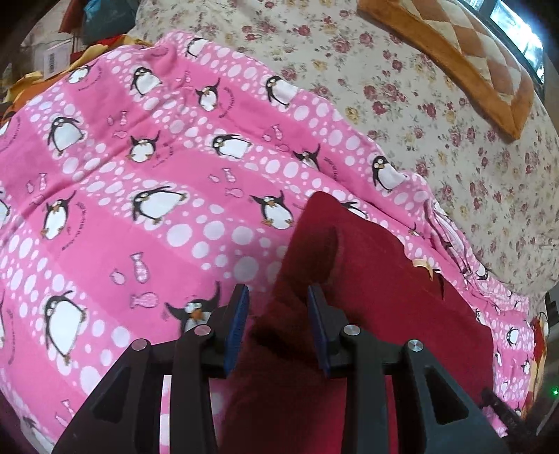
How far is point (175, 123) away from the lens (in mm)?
242

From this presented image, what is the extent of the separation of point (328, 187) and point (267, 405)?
0.265m

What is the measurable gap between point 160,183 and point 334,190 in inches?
8.75

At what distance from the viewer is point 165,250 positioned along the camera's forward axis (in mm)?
152

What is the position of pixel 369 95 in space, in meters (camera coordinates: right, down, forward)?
(0.140, -0.216, 0.263)

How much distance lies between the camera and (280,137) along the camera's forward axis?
287 mm

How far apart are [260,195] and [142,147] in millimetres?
168

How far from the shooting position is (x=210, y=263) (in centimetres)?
16.1

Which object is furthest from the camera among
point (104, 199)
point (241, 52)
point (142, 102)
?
point (241, 52)

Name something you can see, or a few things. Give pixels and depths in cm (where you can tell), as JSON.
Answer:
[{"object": "pink penguin-print blanket", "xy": [140, 175], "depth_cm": 19.7}, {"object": "cream floral sheet", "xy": [419, 105], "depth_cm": 24.8}, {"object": "orange-brown checked cushion", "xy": [472, 52]}, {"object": "dark red garment", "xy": [367, 279]}]

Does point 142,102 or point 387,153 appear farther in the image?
point 387,153

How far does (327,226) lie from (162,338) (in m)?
0.152

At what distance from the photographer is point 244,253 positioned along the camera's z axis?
0.180 m

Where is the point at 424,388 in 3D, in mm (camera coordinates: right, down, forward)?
(46, 49, 42)

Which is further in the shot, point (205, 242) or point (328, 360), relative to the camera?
point (205, 242)

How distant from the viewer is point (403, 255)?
0.260 meters

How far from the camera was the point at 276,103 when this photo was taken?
265mm

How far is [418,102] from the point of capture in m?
0.247
